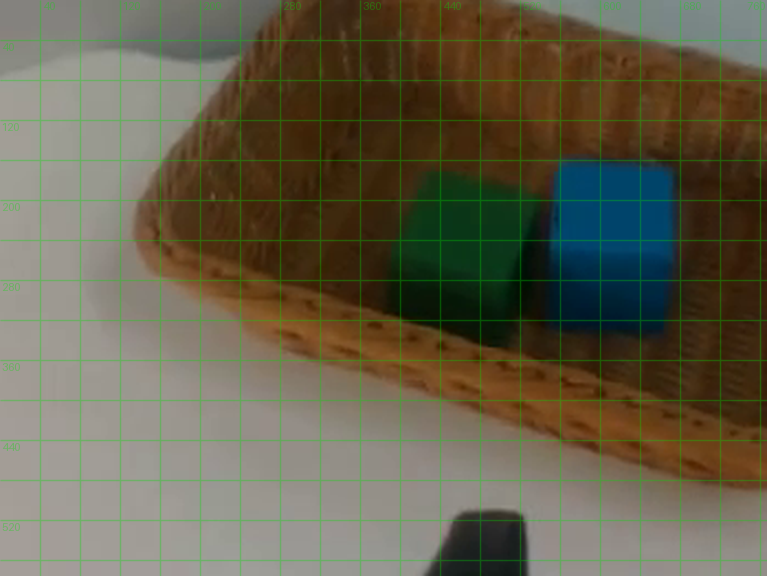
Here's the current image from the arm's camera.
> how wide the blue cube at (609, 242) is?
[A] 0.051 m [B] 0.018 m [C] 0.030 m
A
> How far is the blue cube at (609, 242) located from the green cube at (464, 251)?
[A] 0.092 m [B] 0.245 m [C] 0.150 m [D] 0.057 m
D
